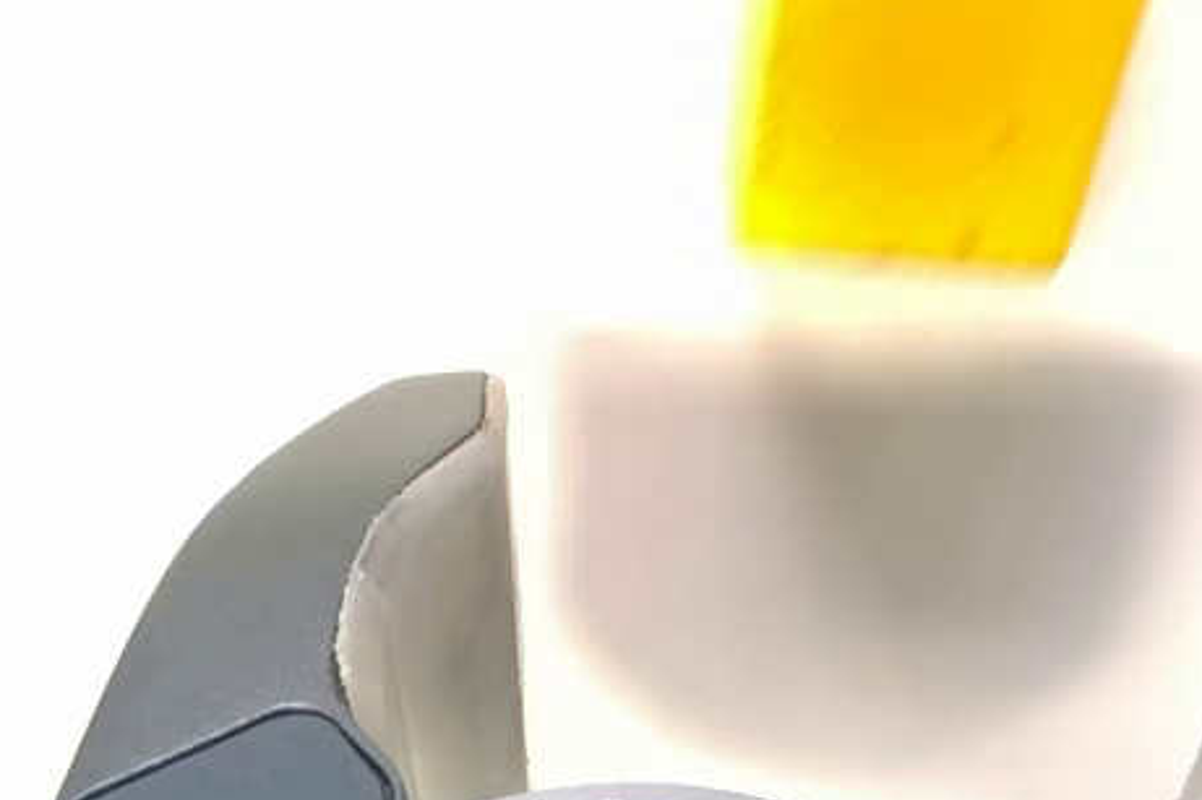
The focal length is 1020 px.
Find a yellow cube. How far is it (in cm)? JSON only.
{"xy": [937, 40], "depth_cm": 11.5}
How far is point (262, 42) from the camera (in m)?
0.17
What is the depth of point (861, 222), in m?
0.13
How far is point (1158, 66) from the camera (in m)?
0.15
